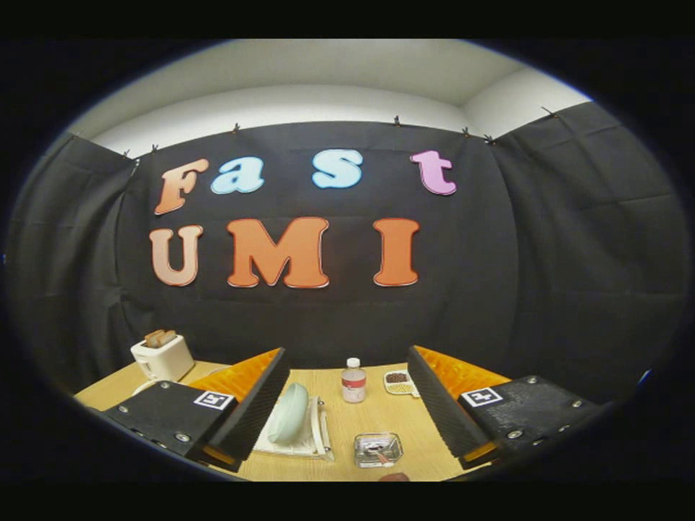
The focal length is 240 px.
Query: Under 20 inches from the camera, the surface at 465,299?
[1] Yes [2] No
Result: 2
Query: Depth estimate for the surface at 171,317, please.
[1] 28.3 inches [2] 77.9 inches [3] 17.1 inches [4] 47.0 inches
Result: 1
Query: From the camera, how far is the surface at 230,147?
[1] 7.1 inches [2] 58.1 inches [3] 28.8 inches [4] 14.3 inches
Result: 3
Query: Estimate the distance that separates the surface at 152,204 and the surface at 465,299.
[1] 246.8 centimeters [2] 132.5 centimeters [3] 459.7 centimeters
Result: 2
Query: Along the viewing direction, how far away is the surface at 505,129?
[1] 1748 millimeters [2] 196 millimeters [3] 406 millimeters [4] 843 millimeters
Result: 4
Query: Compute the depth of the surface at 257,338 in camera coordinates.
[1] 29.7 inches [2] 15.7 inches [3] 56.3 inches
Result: 1
